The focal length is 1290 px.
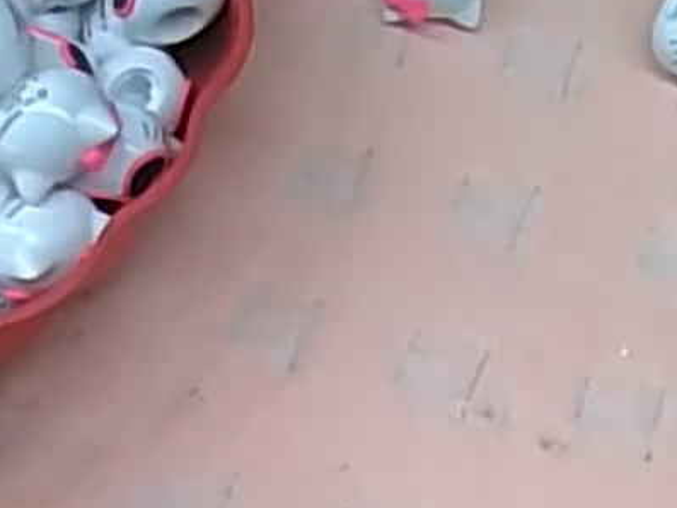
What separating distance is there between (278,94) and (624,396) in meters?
0.117

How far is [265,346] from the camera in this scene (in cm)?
29.9

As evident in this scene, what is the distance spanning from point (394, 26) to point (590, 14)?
0.052m

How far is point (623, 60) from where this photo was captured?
1.093ft

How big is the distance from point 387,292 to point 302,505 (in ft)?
0.182

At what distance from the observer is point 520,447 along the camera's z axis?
28.2cm

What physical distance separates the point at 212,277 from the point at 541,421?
0.279 feet

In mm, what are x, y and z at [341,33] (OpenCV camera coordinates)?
(1, -57, 340)

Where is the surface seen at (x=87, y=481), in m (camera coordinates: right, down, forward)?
(-0.055, 0.050, 0.287)

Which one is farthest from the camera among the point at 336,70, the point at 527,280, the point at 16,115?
the point at 336,70

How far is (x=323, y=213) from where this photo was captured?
31.5 cm

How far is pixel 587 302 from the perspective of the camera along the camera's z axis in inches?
11.80

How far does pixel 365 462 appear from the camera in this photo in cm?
28.3

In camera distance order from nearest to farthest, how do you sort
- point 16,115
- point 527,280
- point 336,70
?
point 16,115 < point 527,280 < point 336,70

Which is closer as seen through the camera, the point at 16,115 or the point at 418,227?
the point at 16,115

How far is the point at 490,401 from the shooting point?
0.947 ft

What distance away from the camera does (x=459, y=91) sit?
1.087 feet

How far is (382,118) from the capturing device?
32.8cm

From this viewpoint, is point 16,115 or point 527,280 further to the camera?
point 527,280

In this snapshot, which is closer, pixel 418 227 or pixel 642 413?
pixel 642 413

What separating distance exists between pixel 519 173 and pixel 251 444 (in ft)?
0.311

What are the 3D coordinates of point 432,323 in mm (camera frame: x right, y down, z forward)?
(22, 16, 300)

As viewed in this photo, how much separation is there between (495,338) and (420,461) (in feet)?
0.115
